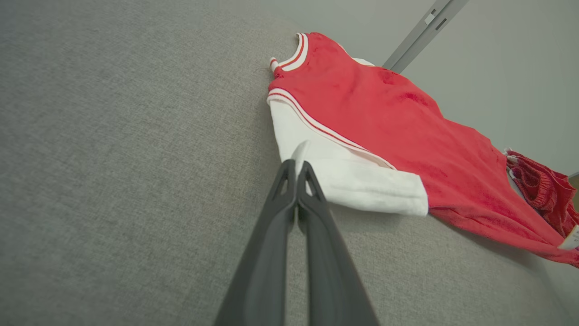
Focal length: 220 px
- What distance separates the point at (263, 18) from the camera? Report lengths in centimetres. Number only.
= 29.2
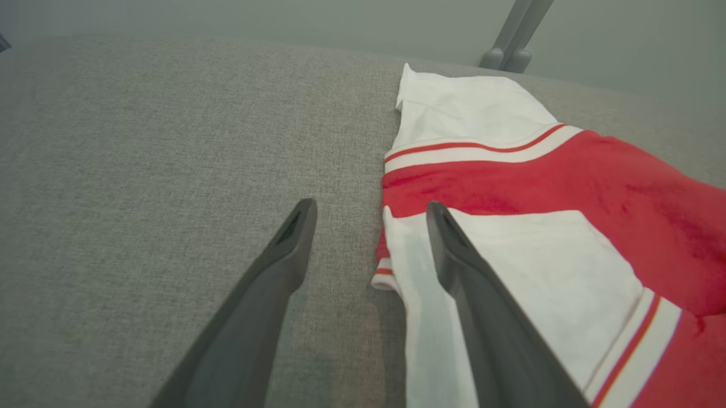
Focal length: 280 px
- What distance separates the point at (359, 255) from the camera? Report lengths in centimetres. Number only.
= 12.8
